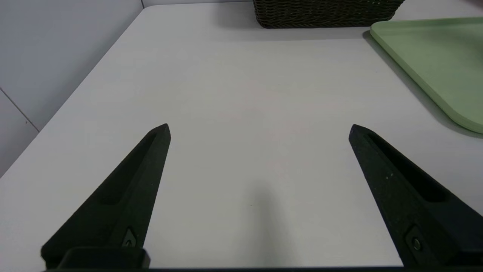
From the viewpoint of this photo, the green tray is 34 centimetres away.
